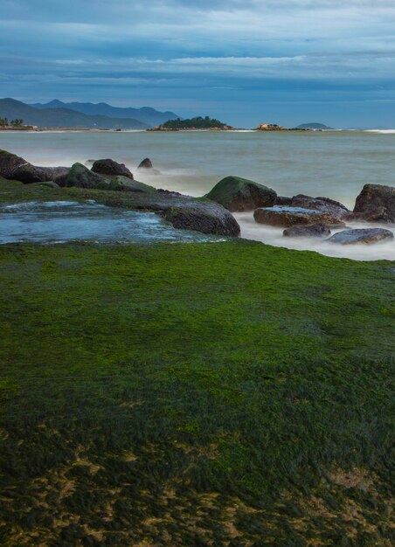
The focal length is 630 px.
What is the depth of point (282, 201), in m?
11.266
